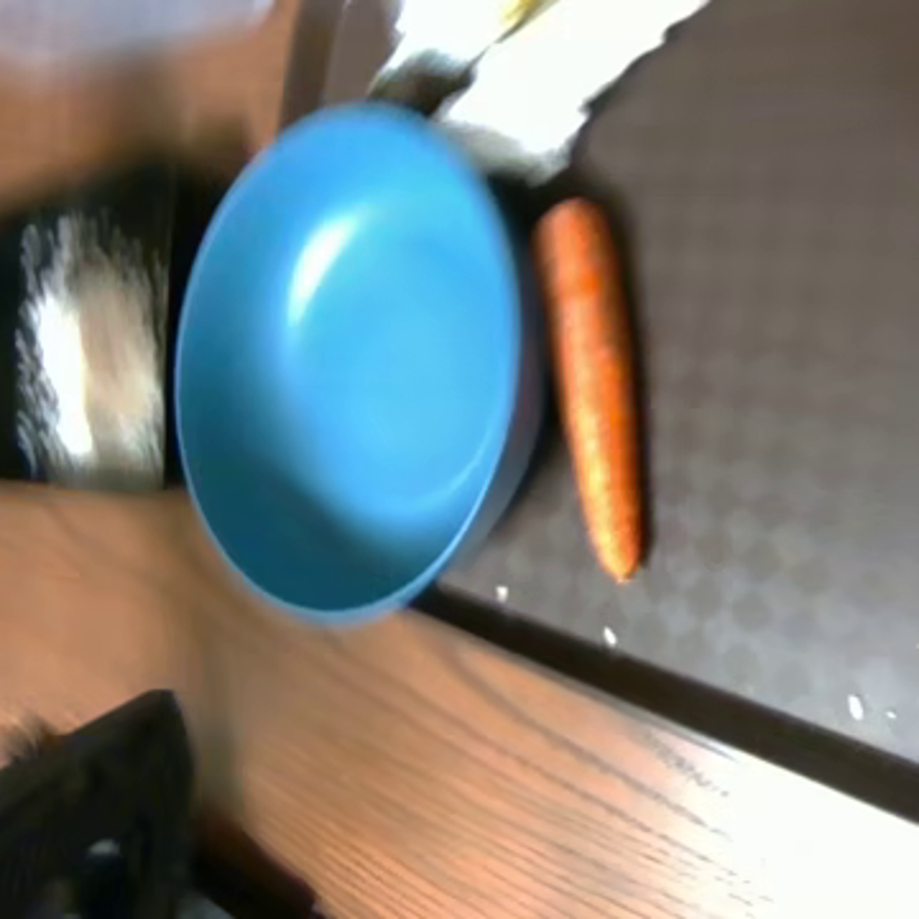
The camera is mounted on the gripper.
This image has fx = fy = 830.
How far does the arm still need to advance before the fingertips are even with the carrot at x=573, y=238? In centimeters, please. 22.8
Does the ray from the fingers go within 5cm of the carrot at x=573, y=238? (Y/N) Y
